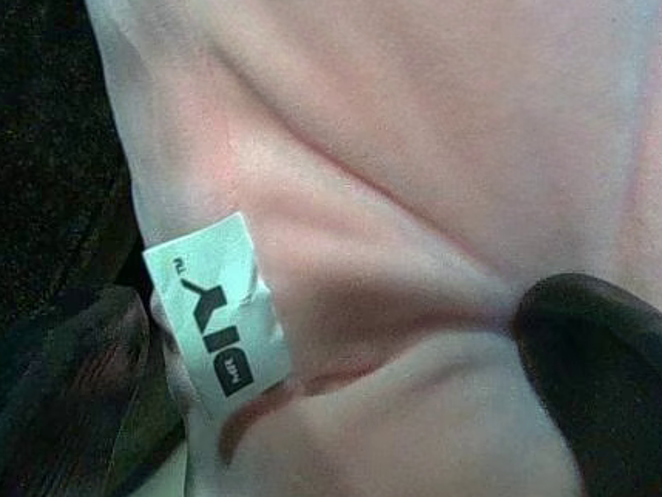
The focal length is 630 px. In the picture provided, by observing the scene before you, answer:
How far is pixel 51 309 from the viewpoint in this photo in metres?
0.08

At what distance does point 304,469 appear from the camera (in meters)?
0.10

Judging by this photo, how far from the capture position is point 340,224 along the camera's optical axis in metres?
0.10

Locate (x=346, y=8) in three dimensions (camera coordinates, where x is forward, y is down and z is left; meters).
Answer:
(0.095, -0.036, -0.002)

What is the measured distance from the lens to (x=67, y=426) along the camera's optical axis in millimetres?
72

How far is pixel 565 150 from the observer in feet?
0.33

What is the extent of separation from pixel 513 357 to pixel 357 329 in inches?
1.07

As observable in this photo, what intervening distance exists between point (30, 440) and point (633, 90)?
0.315 feet

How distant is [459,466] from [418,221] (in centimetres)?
3.8

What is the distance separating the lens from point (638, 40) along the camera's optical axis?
0.325ft

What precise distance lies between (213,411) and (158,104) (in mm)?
50

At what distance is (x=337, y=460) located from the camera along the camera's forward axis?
0.325ft

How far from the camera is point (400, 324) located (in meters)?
0.10

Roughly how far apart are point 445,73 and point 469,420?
5.4 cm

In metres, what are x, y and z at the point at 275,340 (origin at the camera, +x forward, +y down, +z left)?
(0.098, 0.014, 0.009)

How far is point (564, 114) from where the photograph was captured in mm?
98

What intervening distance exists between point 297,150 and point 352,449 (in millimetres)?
48

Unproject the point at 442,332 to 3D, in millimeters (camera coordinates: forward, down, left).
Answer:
(102, 13, -18)
